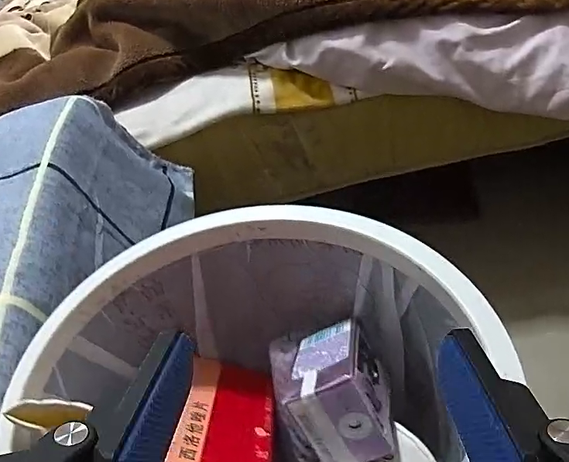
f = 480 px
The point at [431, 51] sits 55.0 centimeters from the camera.
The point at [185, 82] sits 66.8 centimeters from the camera.
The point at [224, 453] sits 22.3 centimeters from the camera.
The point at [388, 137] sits 64.0 centimeters from the camera.
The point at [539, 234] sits 81.9 centimeters from the camera.
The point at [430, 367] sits 23.7 centimeters from the camera.
